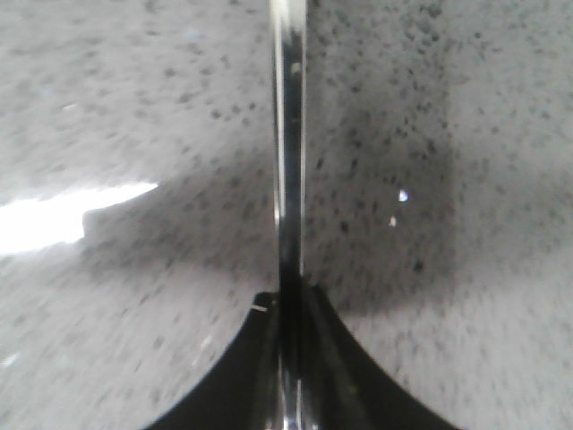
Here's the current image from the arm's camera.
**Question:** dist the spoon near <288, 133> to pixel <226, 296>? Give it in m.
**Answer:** 0.052 m.

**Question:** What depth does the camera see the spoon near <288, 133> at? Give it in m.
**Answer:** 0.119 m.

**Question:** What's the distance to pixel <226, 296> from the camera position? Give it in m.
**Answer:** 0.133 m.

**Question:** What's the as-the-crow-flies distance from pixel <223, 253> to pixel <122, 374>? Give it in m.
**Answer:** 0.050 m.

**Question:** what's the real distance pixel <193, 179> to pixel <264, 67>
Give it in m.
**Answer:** 0.035 m.

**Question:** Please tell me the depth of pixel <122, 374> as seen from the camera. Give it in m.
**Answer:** 0.137 m.

